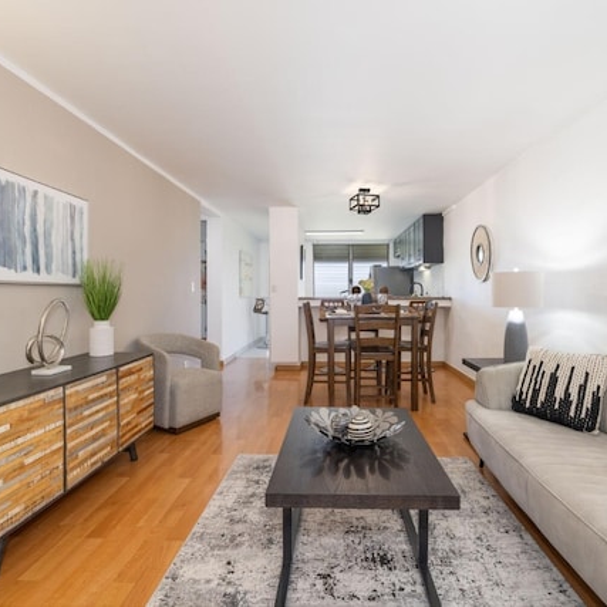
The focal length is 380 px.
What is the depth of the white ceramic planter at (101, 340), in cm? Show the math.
Opposite edges: (101, 320), (101, 357)
Real span ~ 25.1 cm
Span in the image = 357 - 320 = 37 px
Depth = focal length * real span / span in the image = 380 * 25.1 / 37 = 257.8 cm
